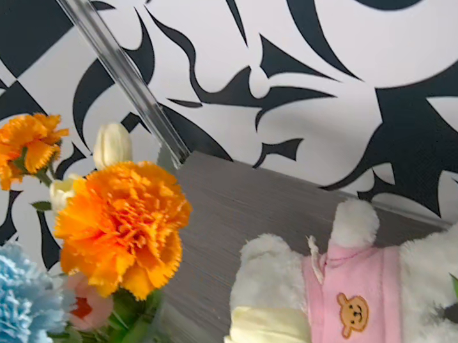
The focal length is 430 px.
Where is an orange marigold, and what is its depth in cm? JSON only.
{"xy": [121, 221], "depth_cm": 23.1}
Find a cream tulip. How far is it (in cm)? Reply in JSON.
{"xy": [269, 333], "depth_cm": 21.2}
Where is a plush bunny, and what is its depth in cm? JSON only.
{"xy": [372, 298], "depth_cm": 40.5}
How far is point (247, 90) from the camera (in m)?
0.612
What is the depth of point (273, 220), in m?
0.651
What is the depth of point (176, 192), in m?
0.256
